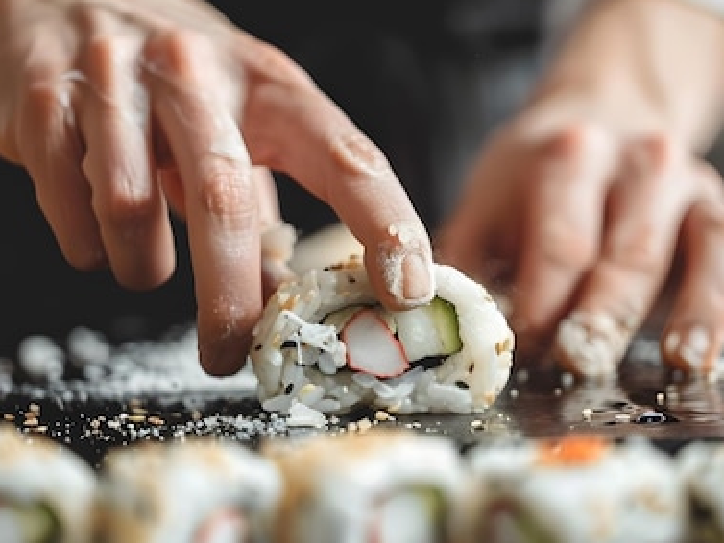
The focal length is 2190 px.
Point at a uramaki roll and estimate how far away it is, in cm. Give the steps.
Pixel: (381, 346)
Endpoints: (252, 344), (513, 350)
Size in pixels = √((513 - 252)² + (350 - 344)²) = 261 px
True size ≈ 5.3 cm
Depth = focal length · true size / size in pixels = 2190 · 5.3 / 261 = 44.5 cm
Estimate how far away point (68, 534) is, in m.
0.34
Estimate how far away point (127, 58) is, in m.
0.48
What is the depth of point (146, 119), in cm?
47.3
